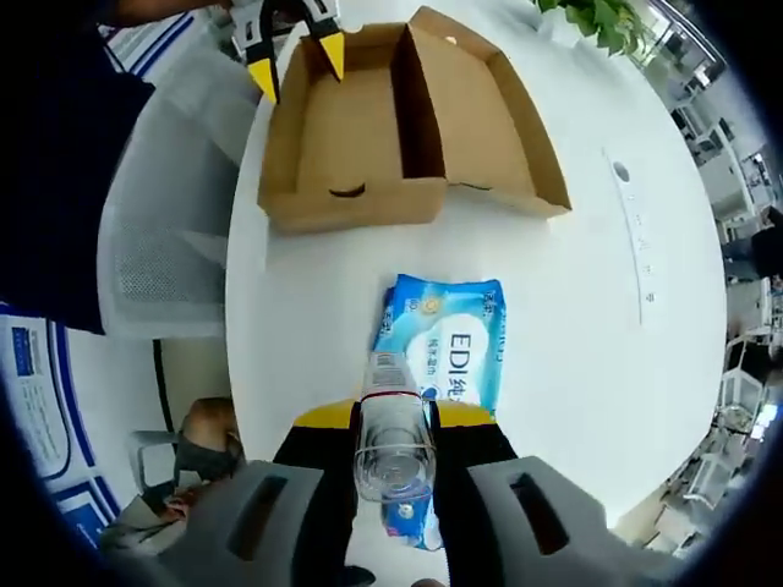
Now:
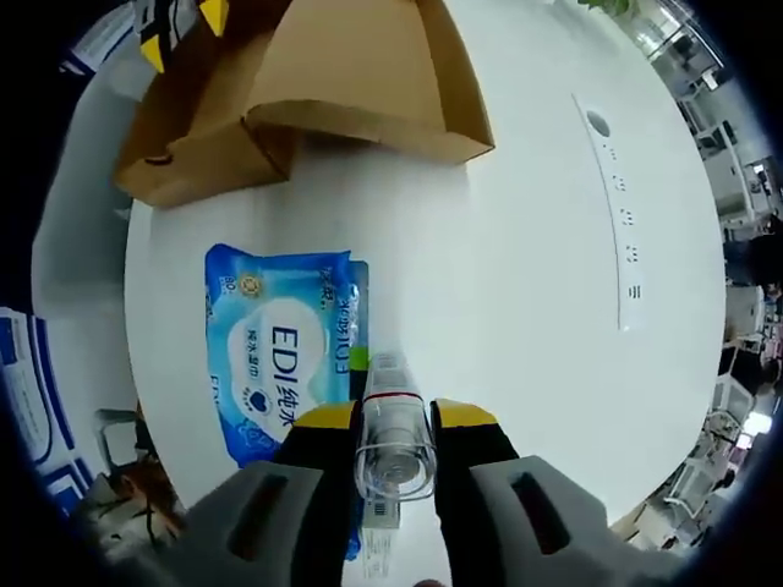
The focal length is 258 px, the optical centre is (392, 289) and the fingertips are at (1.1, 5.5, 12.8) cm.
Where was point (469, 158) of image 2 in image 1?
[553, 215]
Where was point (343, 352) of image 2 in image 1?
[502, 348]
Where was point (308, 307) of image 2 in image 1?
[477, 319]
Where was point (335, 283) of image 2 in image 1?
[497, 301]
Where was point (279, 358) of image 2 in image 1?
[455, 357]
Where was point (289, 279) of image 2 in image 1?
[465, 299]
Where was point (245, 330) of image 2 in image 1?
[427, 340]
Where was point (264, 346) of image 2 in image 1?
[444, 350]
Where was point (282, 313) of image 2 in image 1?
[459, 324]
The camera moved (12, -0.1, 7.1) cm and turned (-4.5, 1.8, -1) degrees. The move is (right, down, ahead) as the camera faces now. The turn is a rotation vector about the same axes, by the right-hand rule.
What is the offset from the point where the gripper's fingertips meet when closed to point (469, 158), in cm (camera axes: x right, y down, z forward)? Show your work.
Same point in image 1: (553, 215)
Lens distortion: too large to triangulate
Depth by eye ≈ 17.0 cm
Right of the camera ≈ 5.8 cm
Down from the camera ≈ -9.9 cm
From the fingertips = (right, down, depth) − fingertips = (5.8, -9.9, 17.0) − (1.1, 5.5, 12.8) = (4.7, -15.4, 4.2) cm
Would closing now pinch that exact spot? no
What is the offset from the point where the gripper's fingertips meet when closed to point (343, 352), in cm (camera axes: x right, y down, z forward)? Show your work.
Same point in image 1: (502, 348)
Lens distortion: too large to triangulate
Depth by eye ≈ 15.0 cm
Right of the camera ≈ -3.0 cm
Down from the camera ≈ 3.8 cm
From the fingertips = (right, down, depth) − fingertips = (-3.0, 3.8, 15.0) − (1.1, 5.5, 12.8) = (-4.1, -1.7, 2.2) cm
Would closing now pinch that exact spot? no
